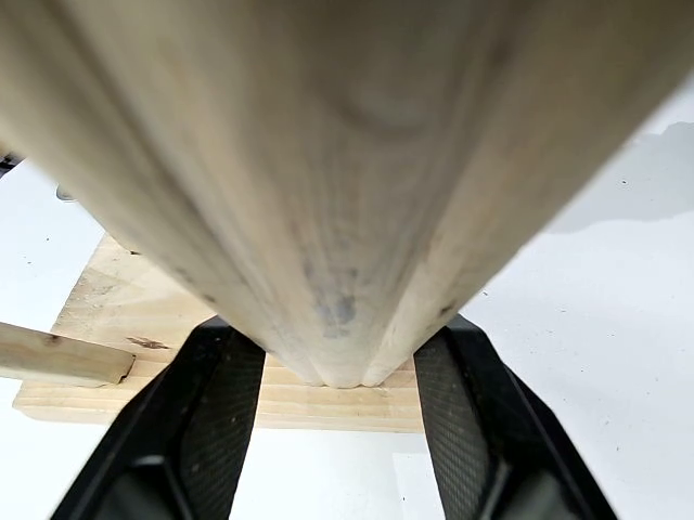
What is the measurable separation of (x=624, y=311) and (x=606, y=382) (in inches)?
1.80

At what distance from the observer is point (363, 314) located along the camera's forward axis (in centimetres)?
6.2

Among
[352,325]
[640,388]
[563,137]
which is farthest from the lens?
[640,388]

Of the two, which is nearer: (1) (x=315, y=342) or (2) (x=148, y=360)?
(1) (x=315, y=342)

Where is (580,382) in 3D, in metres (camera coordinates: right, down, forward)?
(0.119, 0.050, 0.168)

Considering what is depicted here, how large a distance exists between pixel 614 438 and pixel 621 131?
17.8cm

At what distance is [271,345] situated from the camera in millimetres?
80

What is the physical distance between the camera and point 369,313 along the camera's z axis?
0.202ft

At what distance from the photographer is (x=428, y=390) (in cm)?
7.8

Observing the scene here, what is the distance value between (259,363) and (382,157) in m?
0.065

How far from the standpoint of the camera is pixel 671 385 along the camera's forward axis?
0.529 ft

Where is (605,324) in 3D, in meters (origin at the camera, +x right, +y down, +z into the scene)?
(0.143, 0.022, 0.182)

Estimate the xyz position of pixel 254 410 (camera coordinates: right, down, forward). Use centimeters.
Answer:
(-2.3, 3.1, 8.2)

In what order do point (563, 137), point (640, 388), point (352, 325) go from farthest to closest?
point (640, 388) > point (352, 325) > point (563, 137)

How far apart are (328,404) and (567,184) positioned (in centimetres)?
13.5

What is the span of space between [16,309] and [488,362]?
32.4 centimetres

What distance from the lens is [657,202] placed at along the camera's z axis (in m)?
0.220

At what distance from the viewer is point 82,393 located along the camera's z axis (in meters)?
0.165

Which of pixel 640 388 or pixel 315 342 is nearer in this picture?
pixel 315 342

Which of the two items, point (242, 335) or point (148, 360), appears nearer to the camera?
point (242, 335)

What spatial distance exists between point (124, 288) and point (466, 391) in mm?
214

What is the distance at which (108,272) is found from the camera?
21.2cm

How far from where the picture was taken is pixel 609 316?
0.183m
